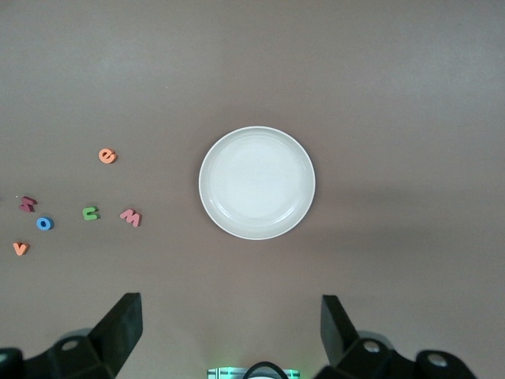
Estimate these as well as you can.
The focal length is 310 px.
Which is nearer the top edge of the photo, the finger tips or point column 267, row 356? The finger tips are nearer the top of the photo than point column 267, row 356.
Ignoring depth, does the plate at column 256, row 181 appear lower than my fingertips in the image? No.
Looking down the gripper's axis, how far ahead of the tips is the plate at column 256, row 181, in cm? Approximately 38.4 cm.
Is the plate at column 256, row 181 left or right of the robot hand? Right, no doubt.
